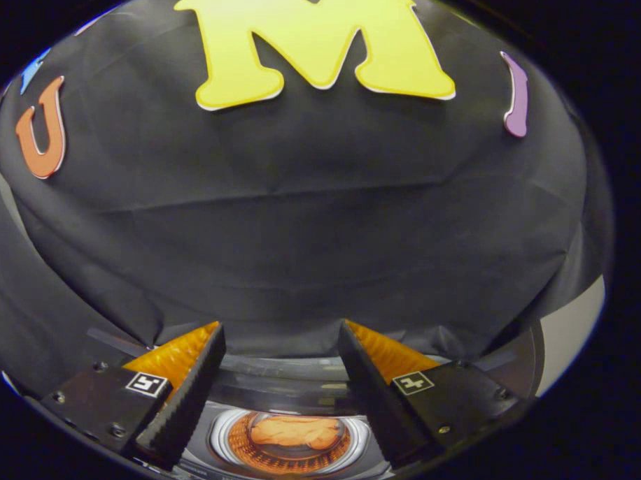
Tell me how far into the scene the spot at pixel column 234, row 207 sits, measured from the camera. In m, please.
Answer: 0.361 metres.
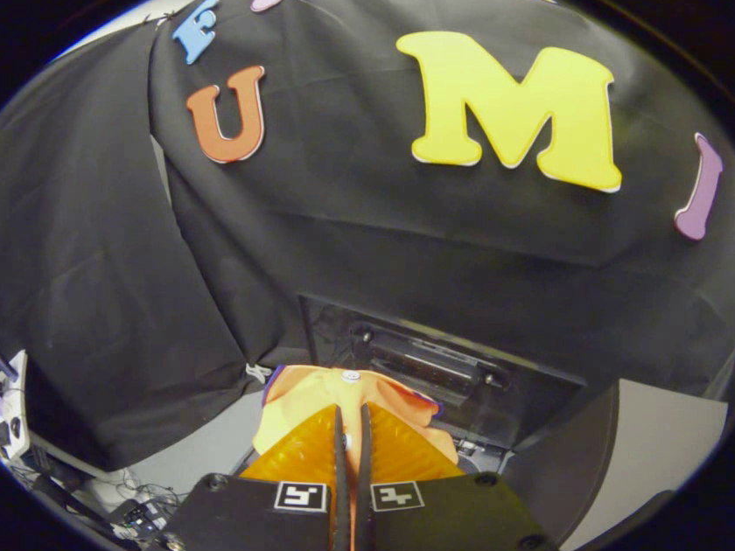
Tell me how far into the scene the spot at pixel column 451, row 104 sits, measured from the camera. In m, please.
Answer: 0.353 metres.
